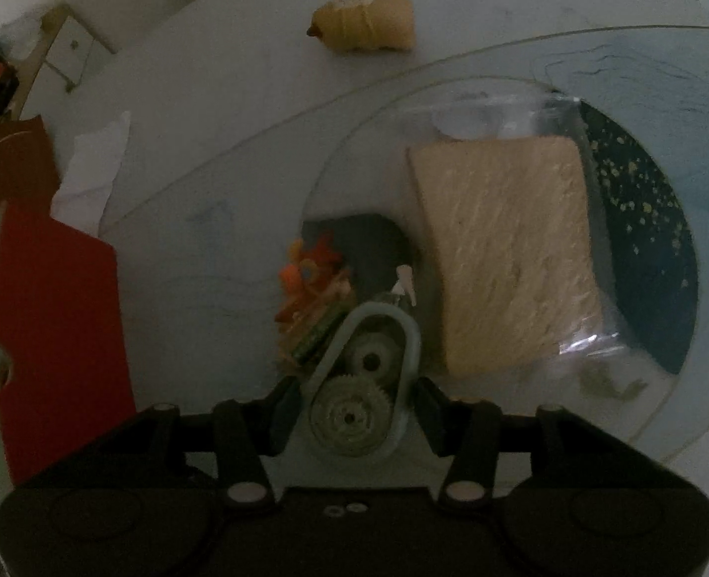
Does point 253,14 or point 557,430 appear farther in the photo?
point 253,14

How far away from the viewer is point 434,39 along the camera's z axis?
0.704 feet

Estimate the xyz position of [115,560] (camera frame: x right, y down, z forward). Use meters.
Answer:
(-0.033, 0.037, 0.032)

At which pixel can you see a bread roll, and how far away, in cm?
(365, 21), 19.0 cm

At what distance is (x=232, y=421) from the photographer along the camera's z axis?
82 millimetres

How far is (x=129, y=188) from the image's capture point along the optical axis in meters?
0.25

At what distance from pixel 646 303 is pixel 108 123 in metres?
0.46

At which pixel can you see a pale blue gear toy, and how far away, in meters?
(362, 387), 0.120 meters

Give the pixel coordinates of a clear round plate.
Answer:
(643, 241)

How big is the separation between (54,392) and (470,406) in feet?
0.66

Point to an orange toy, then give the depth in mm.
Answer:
(311, 277), 174 mm

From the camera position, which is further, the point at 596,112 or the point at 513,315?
the point at 596,112

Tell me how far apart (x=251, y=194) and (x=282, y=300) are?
7.2 centimetres

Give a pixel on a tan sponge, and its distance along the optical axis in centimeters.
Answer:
(509,257), 13.3 centimeters

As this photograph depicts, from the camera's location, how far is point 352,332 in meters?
0.13

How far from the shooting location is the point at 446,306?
13.8 cm

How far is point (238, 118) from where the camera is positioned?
235 mm

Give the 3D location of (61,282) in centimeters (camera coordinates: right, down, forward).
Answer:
(-17.9, -0.5, 17.4)

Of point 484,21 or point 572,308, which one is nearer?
point 572,308

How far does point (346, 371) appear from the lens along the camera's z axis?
0.13 meters

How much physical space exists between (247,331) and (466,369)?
0.12m

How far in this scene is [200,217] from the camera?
0.22 m
